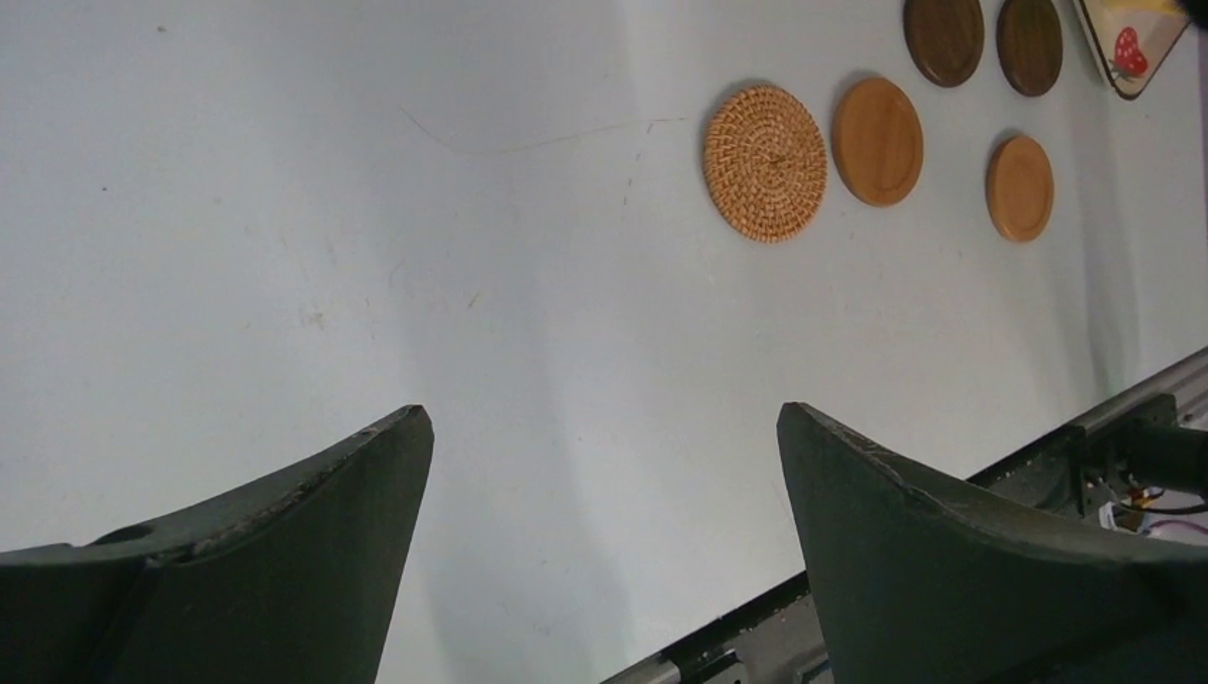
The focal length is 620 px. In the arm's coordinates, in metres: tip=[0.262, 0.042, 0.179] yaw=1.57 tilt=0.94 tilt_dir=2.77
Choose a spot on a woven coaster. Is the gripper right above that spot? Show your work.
Woven coaster: pixel (765, 146)
Spot straight below the gripper: (451, 375)
Error right in the picture ≈ 0.197 m
Error up in the picture ≈ 0.138 m
Picture right, in the arm's axes = (cos(yaw), sin(yaw)) = (cos(1.57), sin(1.57)) = (0.001, 1.000)
Picture up, in the arm's axes = (-sin(yaw), cos(yaw)) = (-1.000, 0.001)
Move = error right * picture right + error up * picture up = 0.197 * (0.001, 1.000) + 0.138 * (-1.000, 0.001) = (-0.138, 0.197) m
Goal = tip + move = (0.262, 0.042) + (-0.138, 0.197) = (0.124, 0.239) m
Length of the move = sqrt((-0.138)^2 + 0.197^2) = 0.241 m
Lined up (within 0.02 m)? 0.241 >= 0.02, so no
